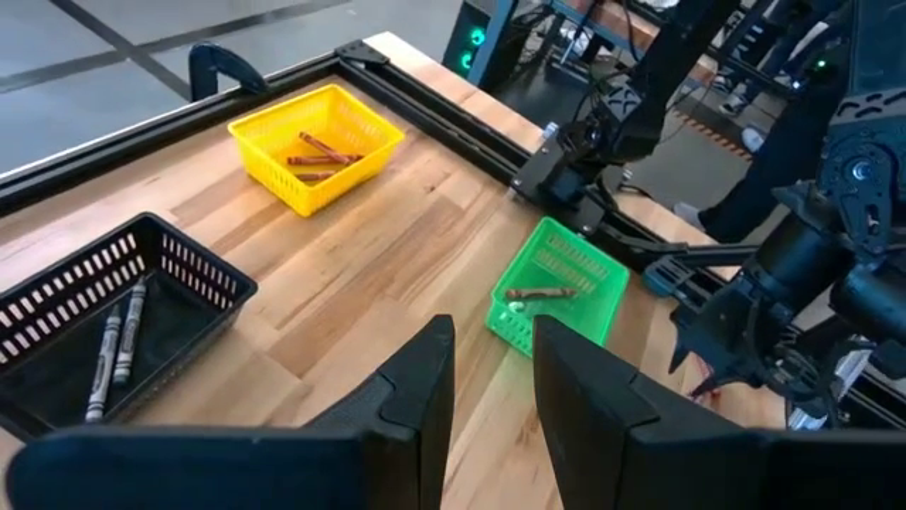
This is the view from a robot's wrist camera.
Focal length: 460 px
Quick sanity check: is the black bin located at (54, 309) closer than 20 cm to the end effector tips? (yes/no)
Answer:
No
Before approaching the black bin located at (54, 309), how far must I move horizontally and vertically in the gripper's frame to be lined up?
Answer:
29.3 cm to the left, 8.7 cm down
